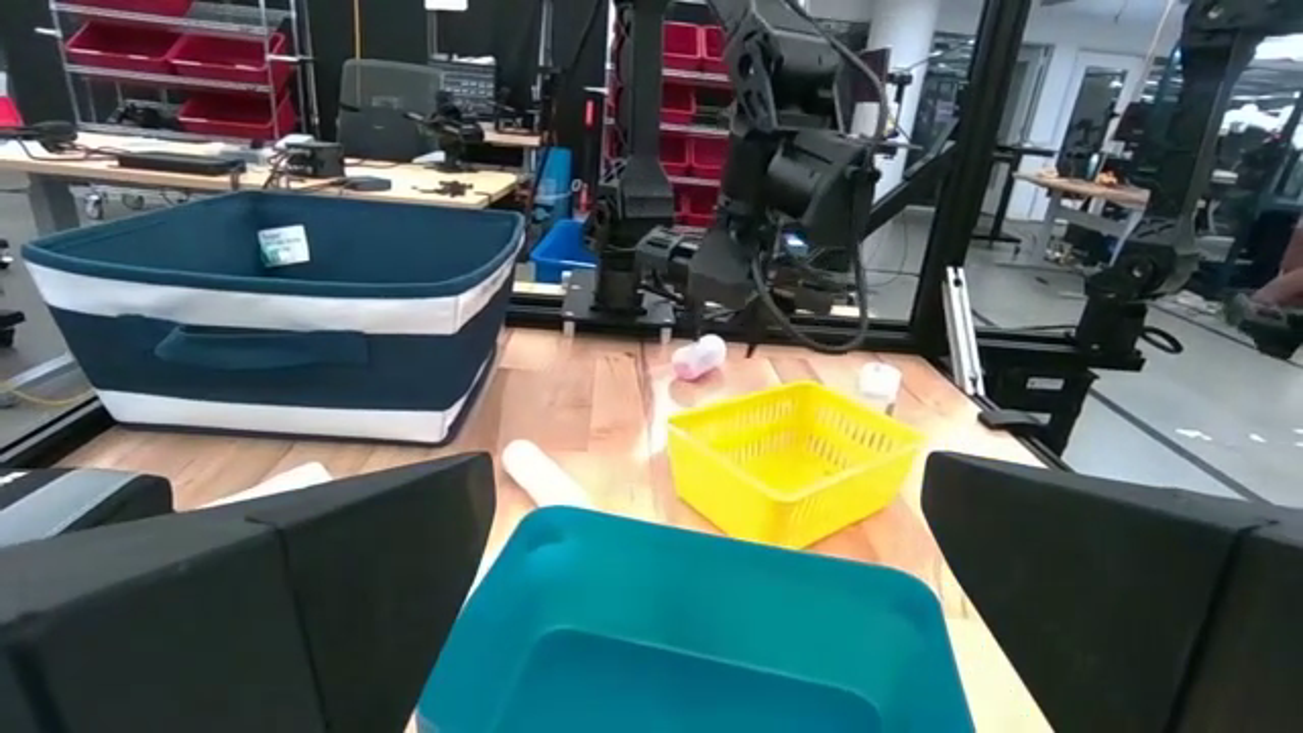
Input: With the yellow basket near 788,459 as the destination, does the teal bin near 644,628 travel closer to the camera or farther from the camera?
a. farther
b. closer
Output: a
Input: is the yellow basket near 788,459 more than 25cm across
a. No
b. Yes
Output: a
Input: Relative to the yellow basket near 788,459, is the teal bin near 644,628 up or down in the image?
a. down
b. up
Output: a
Input: Please state how far the navy bin near 336,345 has to travel left/right, up/down and forward/back, in directions relative to the camera, to get to the yellow basket near 788,459.
a. left by 30cm, then down by 8cm, then forward by 9cm
b. right by 30cm, then down by 8cm, then forward by 9cm
c. right by 30cm, then up by 8cm, then forward by 9cm
d. left by 30cm, then up by 8cm, then forward by 9cm
Output: b
Input: The teal bin near 644,628 stays put; if you carried the navy bin near 336,345 there, would you move it right or left across the image?
a. right
b. left
Output: a
